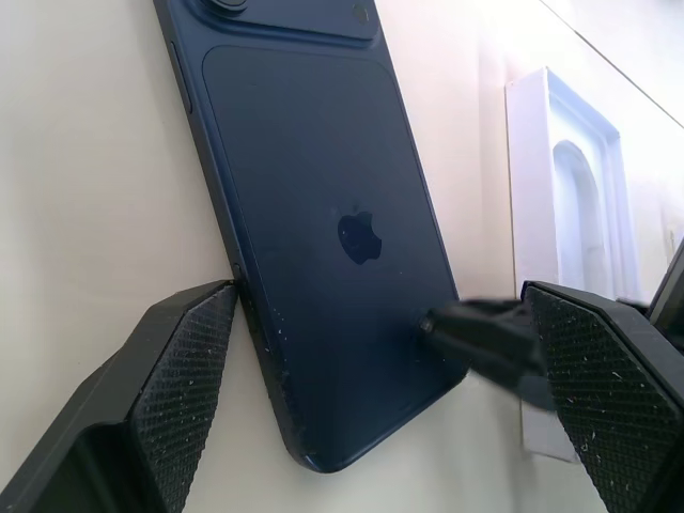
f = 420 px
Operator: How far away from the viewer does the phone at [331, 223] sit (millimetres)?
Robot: 116 millimeters
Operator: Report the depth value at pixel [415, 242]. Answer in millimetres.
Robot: 140 millimeters
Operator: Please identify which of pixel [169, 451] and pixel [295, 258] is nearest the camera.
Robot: Pixel [169, 451]
